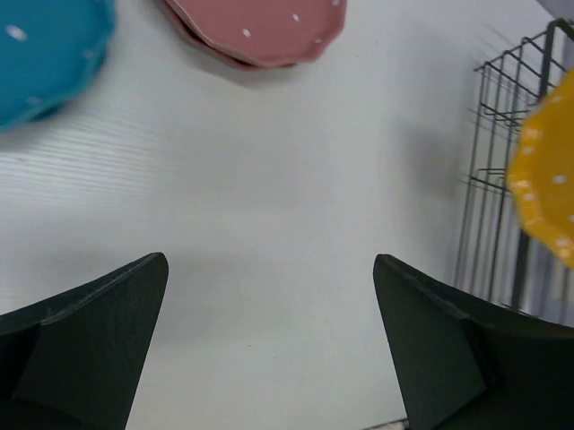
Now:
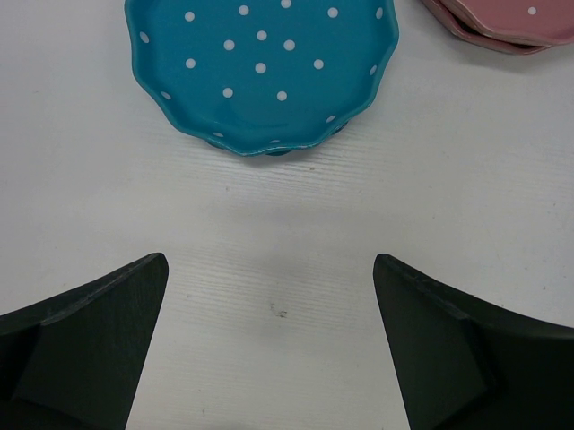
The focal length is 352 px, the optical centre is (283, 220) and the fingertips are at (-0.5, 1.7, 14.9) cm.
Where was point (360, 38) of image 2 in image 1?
[74, 16]
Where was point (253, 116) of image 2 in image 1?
out of view
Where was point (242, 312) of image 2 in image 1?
out of view
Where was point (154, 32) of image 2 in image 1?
out of view
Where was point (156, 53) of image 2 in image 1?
out of view
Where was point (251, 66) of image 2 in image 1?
out of view
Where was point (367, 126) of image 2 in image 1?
[94, 117]
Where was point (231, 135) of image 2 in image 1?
out of view
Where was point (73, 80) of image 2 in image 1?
out of view
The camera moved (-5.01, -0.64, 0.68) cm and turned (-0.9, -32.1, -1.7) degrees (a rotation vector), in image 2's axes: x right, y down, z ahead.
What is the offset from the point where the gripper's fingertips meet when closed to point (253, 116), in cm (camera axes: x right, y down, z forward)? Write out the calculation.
Match in image 1: out of view, so can't triangulate
Depth ≈ 26.4 cm
Right of the camera = (x - centre x) · depth / focal length = (253 - 283) · 26.4 / 352 = -2.2 cm
Down from the camera = (y - centre y) · depth / focal length = (116 - 220) · 26.4 / 352 = -7.8 cm
Offset = (right, down, depth) - fingertips = (-2.2, -7.8, 26.4) - (-0.5, 1.7, 14.9) = (-1.7, -9.5, 11.5) cm
Would closing now pinch that exact spot? no
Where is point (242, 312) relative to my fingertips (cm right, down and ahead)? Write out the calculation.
Match in image 1: out of view, so can't triangulate
Depth ≈ 31.1 cm
Right of the camera = (x - centre x) · depth / focal length = (242 - 283) · 31.1 / 352 = -3.6 cm
Down from the camera = (y - centre y) · depth / focal length = (312 - 220) · 31.1 / 352 = 8.1 cm
Offset = (right, down, depth) - fingertips = (-3.6, 8.1, 31.1) - (-0.5, 1.7, 14.9) = (-3.1, 6.4, 16.2) cm
Would closing now pinch that exact spot? no
